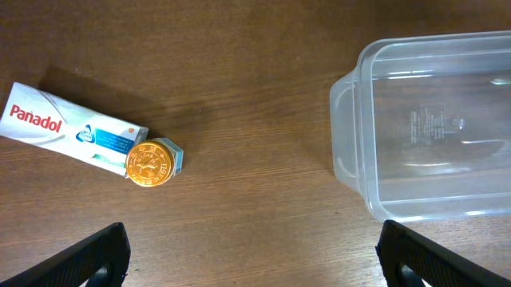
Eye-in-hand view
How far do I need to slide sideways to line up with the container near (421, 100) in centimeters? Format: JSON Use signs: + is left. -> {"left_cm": -18.3}
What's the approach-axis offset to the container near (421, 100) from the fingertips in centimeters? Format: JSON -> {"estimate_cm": 20.8}
